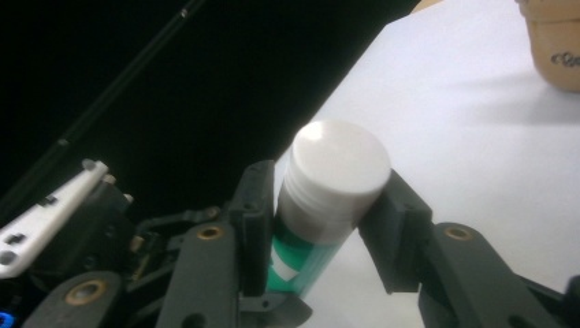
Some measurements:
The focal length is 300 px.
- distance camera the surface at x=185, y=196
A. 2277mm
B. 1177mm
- B.
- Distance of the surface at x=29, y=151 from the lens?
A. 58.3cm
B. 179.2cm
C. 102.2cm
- C.
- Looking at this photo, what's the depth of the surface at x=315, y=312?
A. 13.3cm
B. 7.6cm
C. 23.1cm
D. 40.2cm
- C.
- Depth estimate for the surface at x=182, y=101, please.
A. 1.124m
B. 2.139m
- A.
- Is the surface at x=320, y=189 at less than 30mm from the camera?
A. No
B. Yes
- A.
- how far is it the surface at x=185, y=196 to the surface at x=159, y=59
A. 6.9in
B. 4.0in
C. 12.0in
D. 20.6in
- D.
